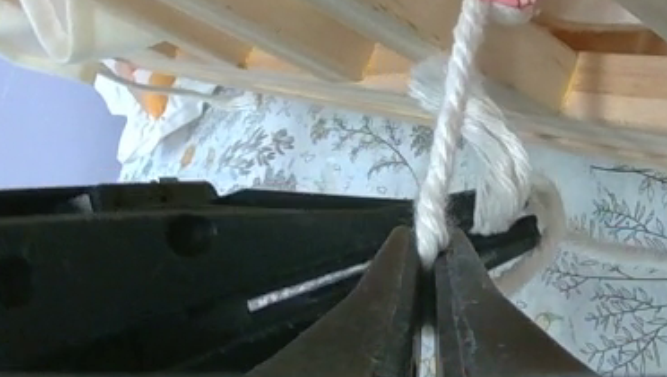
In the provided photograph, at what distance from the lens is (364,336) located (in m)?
0.09

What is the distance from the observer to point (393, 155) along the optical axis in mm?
436

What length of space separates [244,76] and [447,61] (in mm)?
211

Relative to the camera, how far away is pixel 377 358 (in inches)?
3.39

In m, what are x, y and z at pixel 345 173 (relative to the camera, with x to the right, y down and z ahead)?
(0.008, -0.010, 0.471)

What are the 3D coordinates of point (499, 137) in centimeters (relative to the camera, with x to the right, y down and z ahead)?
(3.6, -1.1, 16.5)

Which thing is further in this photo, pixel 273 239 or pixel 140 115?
pixel 140 115

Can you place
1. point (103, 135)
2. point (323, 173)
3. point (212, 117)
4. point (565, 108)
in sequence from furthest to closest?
point (103, 135), point (212, 117), point (323, 173), point (565, 108)

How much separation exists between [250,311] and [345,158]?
0.33 metres

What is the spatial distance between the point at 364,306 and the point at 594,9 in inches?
4.06

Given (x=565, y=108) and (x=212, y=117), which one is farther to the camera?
(x=212, y=117)

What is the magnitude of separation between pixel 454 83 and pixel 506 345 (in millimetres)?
79

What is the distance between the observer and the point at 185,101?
0.66 meters

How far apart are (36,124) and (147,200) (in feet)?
2.14

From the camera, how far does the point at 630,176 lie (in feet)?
0.99

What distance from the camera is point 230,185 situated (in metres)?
0.59

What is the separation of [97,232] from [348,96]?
161 mm

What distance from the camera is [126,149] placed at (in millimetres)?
678

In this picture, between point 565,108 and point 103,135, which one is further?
point 103,135

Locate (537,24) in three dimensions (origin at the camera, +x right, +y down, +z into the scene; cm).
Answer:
(4.7, -3.8, 17.4)

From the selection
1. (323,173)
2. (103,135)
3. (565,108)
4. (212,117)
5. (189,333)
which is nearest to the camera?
(189,333)

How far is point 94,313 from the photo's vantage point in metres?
0.13

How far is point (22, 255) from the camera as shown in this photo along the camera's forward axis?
0.13m
